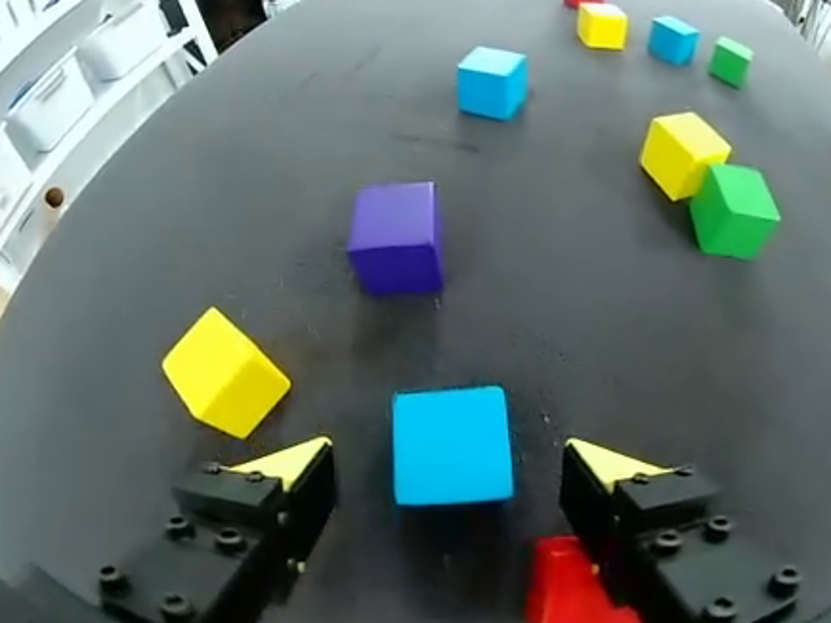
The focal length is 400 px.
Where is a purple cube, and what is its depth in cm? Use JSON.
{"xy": [394, 237], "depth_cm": 13.4}
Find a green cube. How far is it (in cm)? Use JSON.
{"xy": [734, 207], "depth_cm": 13.0}
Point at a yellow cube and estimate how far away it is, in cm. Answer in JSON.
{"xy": [228, 373], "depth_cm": 11.3}
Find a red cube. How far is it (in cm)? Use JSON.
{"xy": [579, 602], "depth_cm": 7.3}
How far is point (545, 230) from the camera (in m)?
0.167
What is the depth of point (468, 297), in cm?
15.3
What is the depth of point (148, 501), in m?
0.116
